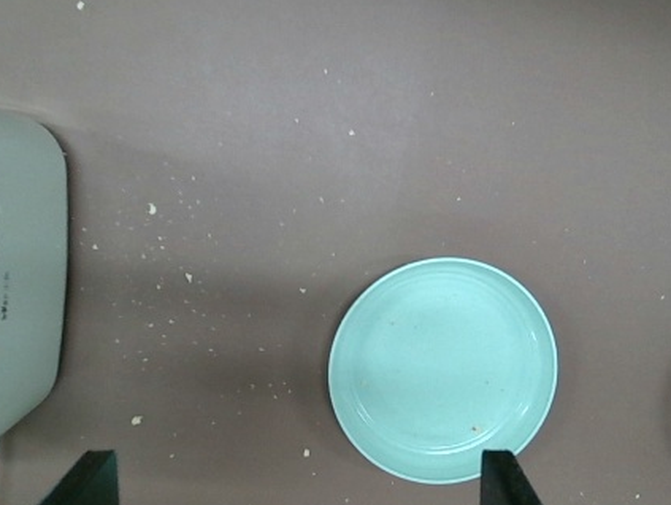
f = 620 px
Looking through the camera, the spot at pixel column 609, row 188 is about 54.1 cm away.
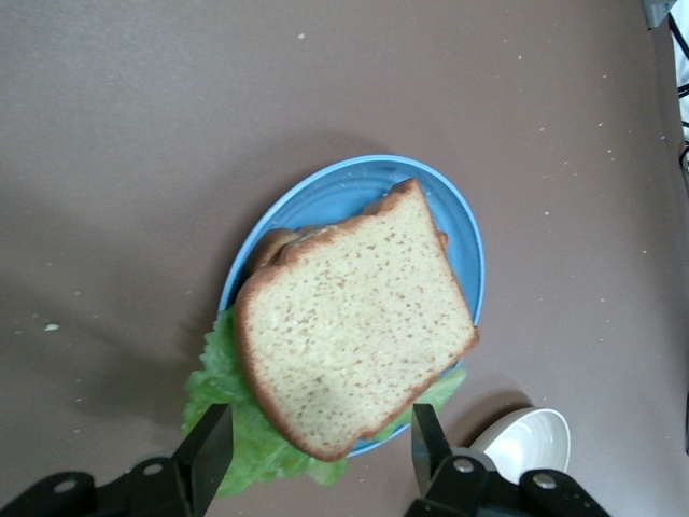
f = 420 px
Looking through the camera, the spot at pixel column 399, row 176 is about 25.8 cm away.
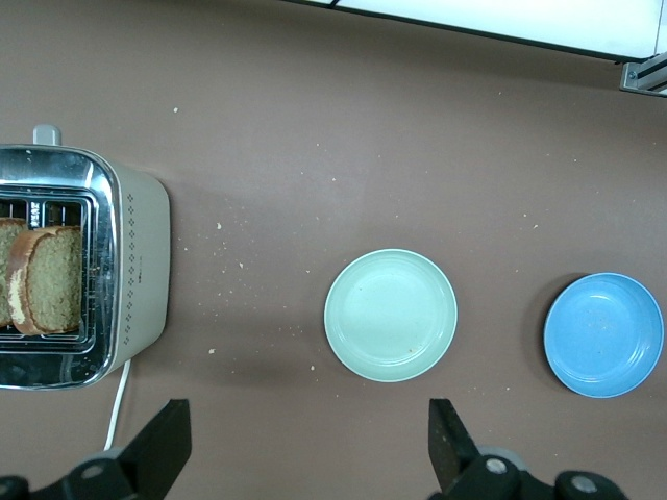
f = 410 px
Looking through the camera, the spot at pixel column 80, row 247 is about 42.1 cm away.
